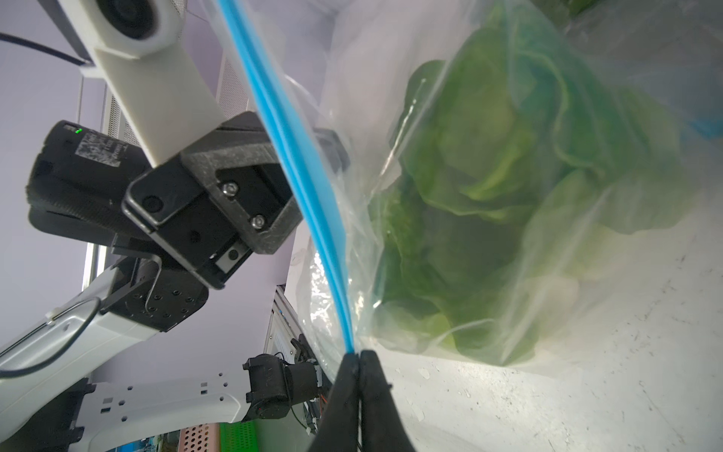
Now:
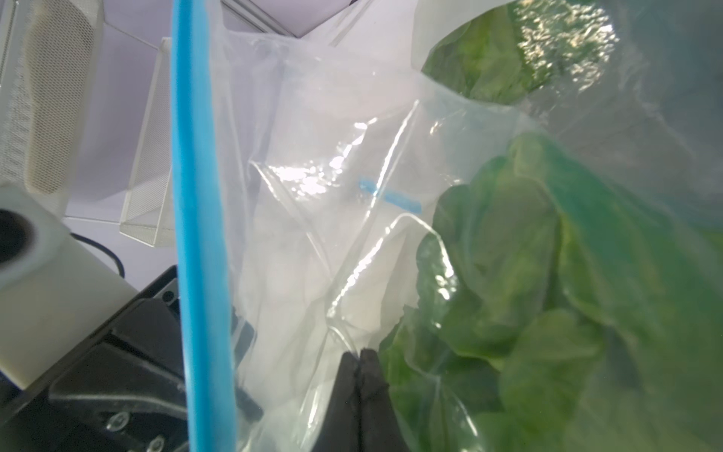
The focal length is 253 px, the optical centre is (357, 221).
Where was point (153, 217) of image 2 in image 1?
hidden
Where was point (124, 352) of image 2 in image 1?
moved
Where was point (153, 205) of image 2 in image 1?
hidden
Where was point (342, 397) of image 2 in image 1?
on the gripper
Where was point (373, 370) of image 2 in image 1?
on the gripper
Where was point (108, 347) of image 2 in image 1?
moved
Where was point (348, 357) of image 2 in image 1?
on the gripper
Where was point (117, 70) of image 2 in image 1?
[196, 51]
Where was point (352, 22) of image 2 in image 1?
out of view
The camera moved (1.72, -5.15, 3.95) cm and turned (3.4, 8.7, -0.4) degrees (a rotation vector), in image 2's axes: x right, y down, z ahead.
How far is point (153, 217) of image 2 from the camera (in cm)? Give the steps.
Same point in image 1: hidden, so can't triangulate
Depth ≈ 49.4 cm
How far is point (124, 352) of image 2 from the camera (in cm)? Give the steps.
Same point in image 1: it moved, so can't triangulate
Depth ≈ 10.9 cm
